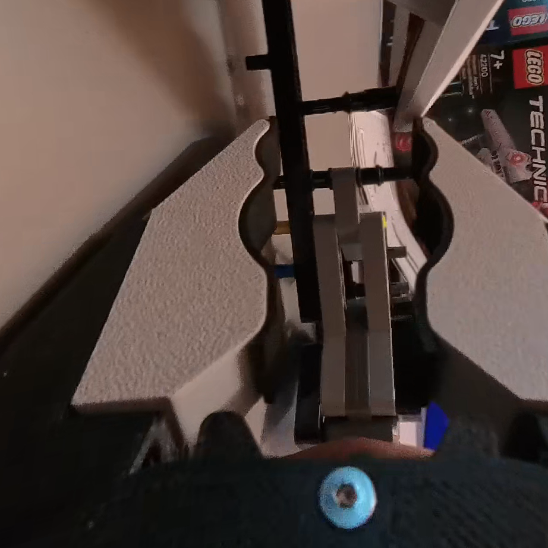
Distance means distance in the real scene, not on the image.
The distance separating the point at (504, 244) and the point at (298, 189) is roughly 8.3 centimeters.
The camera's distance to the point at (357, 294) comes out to 17.0 centimeters.
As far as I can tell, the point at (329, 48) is 23.5 centimeters from the camera.
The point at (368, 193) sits 28.1 centimeters from the camera.
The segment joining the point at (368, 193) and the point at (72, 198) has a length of 21.1 centimeters.
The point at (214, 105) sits 13.8 centimeters from the camera.
